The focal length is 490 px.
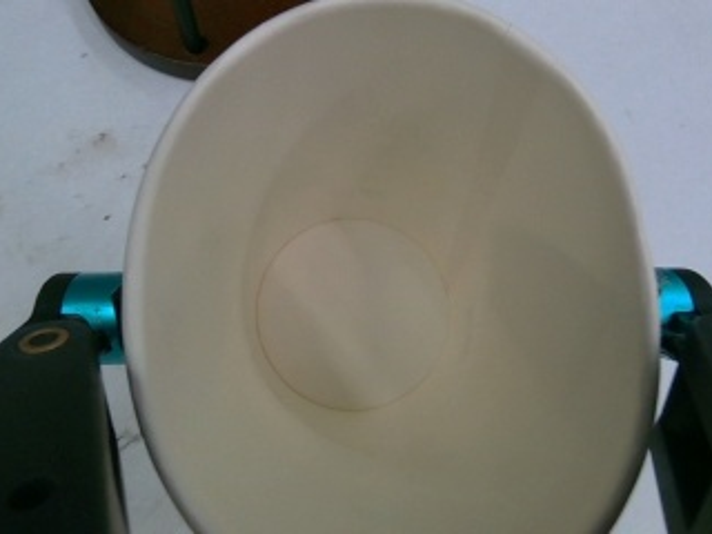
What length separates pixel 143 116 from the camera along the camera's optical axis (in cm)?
17.7

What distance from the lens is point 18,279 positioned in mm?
157

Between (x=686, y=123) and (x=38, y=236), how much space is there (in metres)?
0.251

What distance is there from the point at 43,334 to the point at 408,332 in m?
0.072

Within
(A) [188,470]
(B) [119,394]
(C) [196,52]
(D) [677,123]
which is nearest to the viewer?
(A) [188,470]

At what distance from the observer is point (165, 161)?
6.6 cm

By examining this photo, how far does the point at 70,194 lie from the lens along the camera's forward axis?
166mm

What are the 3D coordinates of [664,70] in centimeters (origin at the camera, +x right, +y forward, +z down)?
(12.7, 20.8, -8.2)

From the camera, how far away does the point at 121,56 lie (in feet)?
0.598

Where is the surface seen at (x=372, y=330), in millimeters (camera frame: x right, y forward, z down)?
(4, 111, 14)

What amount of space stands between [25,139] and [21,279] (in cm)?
5.4

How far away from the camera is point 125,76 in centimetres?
18.0

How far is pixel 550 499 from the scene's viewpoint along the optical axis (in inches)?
2.76

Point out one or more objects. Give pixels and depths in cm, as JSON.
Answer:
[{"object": "cup", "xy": [388, 277], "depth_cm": 11.3}]

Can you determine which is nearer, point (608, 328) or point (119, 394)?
point (608, 328)

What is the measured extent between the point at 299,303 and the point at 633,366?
0.065m

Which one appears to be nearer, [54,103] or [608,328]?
[608,328]

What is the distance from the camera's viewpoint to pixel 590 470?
0.069m
